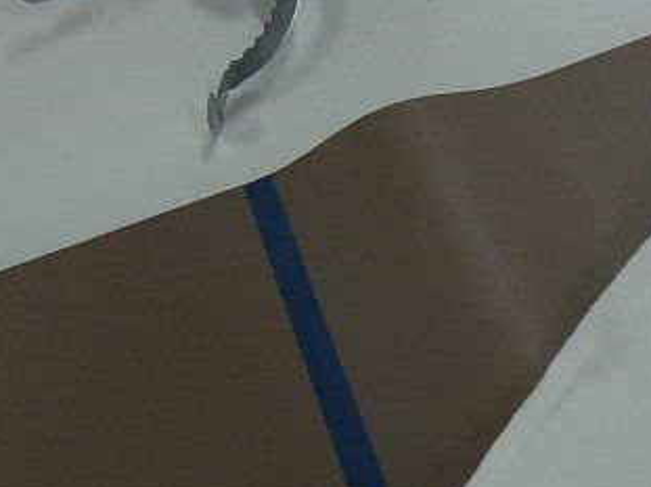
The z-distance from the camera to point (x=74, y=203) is 0.485m.
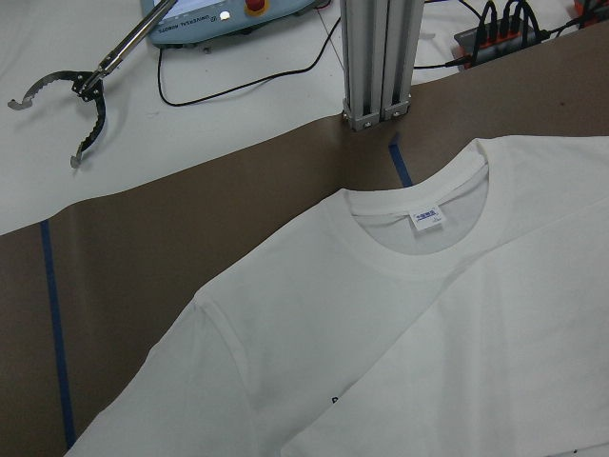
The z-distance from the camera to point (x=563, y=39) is 0.494m.
